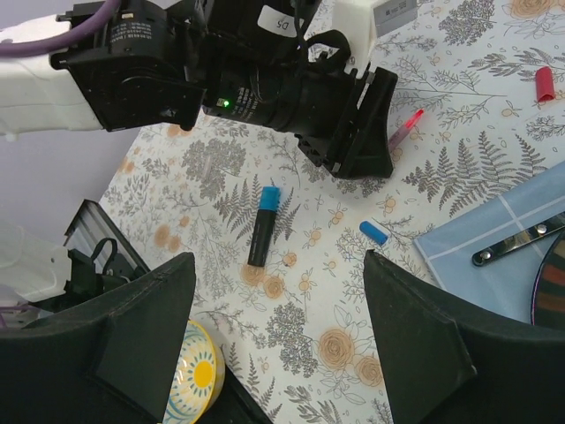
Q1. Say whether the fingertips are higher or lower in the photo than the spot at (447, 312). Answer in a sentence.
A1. The fingertips are higher in the photo.

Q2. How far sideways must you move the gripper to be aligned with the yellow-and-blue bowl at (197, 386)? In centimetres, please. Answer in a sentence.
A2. To be in line with the yellow-and-blue bowl at (197, 386), the fingertips should slide 10.7 centimetres left.

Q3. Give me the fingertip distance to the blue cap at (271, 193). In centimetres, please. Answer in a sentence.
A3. Right now, the blue cap at (271, 193) is 30.9 centimetres from the gripper tips.

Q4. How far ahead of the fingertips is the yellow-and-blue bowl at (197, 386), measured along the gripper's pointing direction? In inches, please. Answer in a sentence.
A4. In the pointing direction, the distance still to close between the jaws and the yellow-and-blue bowl at (197, 386) is 1.3 inches.

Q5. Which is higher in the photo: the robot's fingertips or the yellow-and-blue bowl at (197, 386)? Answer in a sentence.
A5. The robot's fingertips are higher in the photo.

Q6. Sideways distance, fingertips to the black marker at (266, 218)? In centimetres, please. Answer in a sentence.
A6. The TCP must translate sideways to align with the black marker at (266, 218), by 2.1 centimetres left.

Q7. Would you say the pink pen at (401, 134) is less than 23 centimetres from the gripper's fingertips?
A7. No

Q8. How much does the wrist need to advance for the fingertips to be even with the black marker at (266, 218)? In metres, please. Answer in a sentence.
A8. To be level with the black marker at (266, 218), the gripper must still advance 0.203 metres.

